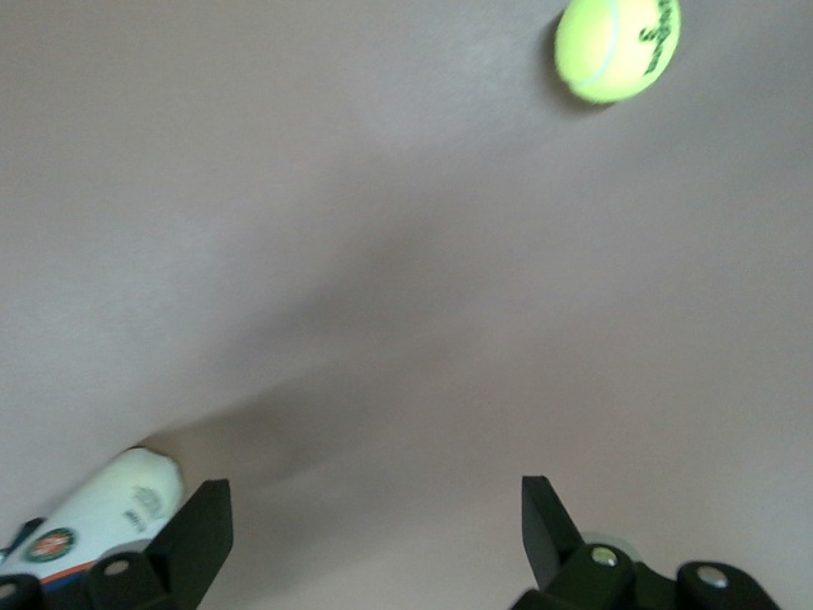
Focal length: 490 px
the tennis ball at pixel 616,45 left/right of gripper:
right
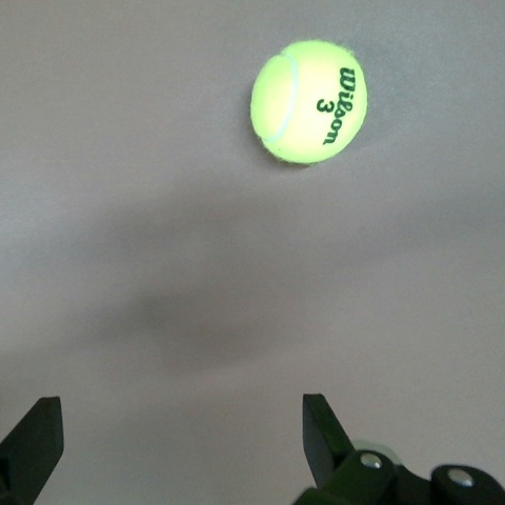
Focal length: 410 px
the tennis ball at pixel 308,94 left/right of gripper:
right
